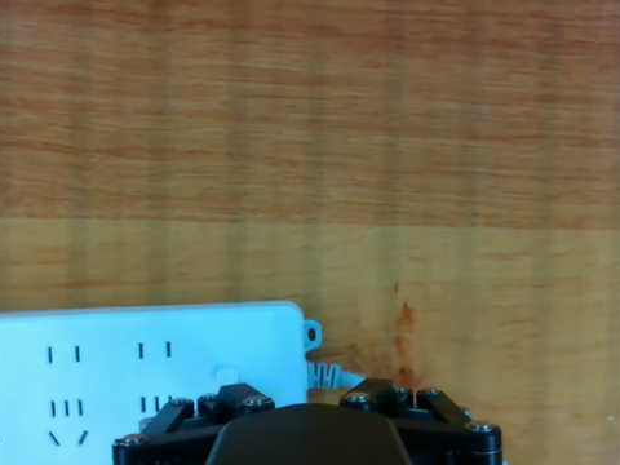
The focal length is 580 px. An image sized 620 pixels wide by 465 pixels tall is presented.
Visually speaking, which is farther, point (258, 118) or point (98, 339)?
point (258, 118)

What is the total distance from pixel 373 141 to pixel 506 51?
0.271ft

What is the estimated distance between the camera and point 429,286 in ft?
0.997

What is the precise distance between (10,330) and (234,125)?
0.474ft

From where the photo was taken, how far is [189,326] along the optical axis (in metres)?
0.274

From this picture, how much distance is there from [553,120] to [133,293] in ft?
0.770

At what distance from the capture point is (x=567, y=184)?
0.304 metres

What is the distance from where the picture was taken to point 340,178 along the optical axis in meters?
0.302

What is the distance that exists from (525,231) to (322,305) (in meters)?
0.112

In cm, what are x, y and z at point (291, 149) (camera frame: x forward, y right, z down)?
(30.1, -1.0, -4.3)

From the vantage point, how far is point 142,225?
0.986ft

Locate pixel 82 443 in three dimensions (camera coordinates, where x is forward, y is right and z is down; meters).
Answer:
(0.272, -0.106, 0.099)

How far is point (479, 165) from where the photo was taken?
11.94 inches

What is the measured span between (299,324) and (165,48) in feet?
0.509

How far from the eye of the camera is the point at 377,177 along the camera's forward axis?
0.303m

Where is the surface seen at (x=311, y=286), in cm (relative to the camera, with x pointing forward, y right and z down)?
(30.3, 0.1, 2.8)

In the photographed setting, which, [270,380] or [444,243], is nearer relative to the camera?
[270,380]

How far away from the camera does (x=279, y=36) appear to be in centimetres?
30.1

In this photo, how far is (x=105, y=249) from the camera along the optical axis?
0.300 m

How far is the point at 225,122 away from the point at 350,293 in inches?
4.32

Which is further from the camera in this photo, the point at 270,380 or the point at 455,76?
the point at 455,76
